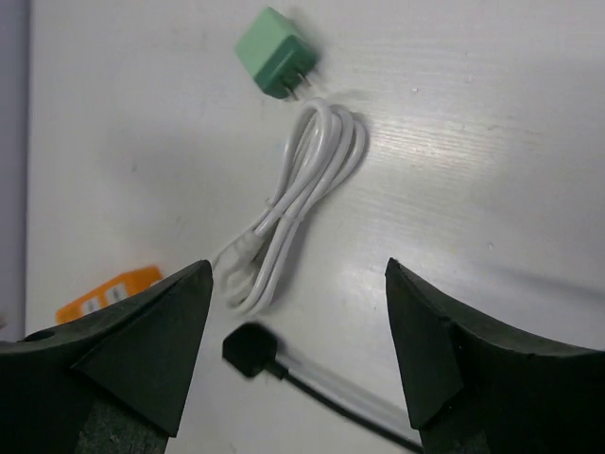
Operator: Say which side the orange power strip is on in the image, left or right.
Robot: left
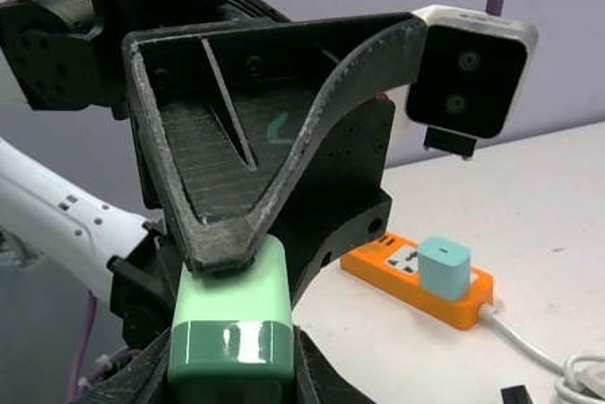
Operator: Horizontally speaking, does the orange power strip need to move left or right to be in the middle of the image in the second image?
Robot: left
